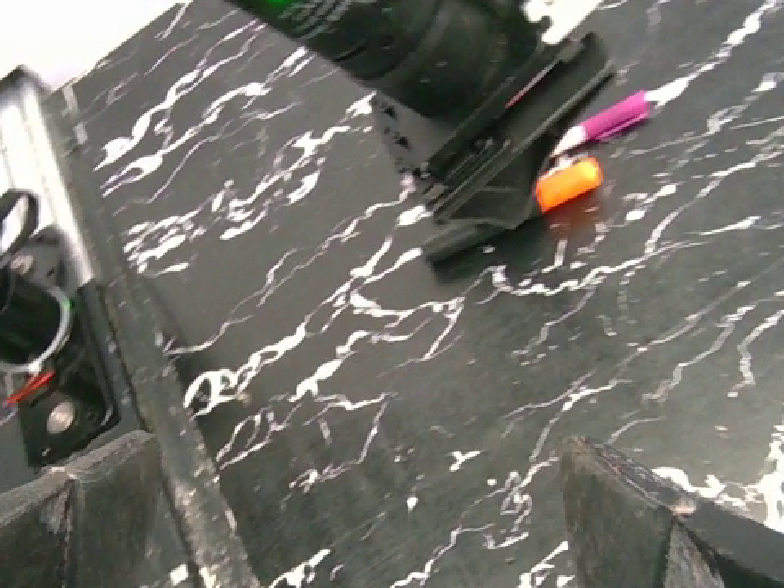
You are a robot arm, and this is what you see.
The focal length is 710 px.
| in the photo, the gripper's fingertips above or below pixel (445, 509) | above |
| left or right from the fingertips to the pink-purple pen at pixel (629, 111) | right |
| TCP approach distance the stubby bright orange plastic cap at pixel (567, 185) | 24.6 centimetres |
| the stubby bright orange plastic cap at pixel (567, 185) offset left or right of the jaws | 10.8 centimetres right |
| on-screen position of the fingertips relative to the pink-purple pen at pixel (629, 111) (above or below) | below |
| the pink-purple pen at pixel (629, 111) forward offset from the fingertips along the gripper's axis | 28.8 centimetres |
